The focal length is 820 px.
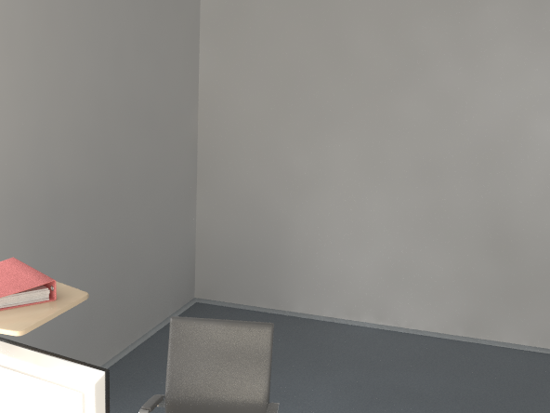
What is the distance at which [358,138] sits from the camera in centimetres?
664

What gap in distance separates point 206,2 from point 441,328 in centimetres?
327

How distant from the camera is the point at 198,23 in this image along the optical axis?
6829mm

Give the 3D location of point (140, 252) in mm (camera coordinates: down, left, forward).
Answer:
(347, 1011, 6185)

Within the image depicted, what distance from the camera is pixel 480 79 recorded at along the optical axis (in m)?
6.28

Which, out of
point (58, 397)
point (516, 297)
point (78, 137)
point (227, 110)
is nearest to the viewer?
point (58, 397)

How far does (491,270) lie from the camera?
21.4 ft

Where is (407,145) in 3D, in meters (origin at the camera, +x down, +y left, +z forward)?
(-0.47, -1.04, 6.53)

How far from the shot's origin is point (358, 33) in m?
6.49

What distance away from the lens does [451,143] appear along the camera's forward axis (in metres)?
6.43

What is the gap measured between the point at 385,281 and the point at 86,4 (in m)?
3.22

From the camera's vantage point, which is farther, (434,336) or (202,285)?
(202,285)

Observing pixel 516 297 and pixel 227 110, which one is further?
pixel 227 110

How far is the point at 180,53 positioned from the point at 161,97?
0.47 meters

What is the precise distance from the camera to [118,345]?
235 inches

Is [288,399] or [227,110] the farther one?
[227,110]

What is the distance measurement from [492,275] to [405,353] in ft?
3.07

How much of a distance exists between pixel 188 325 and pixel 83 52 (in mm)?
2159

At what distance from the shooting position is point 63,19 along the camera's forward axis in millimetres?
4897

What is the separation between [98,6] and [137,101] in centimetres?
84

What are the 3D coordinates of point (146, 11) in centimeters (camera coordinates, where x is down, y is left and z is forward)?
(-137, 91, 591)

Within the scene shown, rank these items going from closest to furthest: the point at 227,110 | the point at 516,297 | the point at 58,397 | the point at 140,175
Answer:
the point at 58,397
the point at 140,175
the point at 516,297
the point at 227,110

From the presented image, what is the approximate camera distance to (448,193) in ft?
21.3
